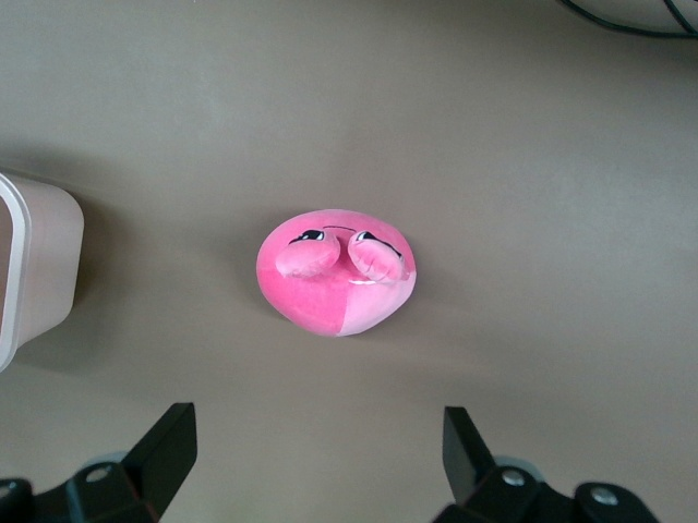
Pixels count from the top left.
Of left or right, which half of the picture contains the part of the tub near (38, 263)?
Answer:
Left
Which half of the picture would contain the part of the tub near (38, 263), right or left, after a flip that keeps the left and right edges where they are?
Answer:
Left
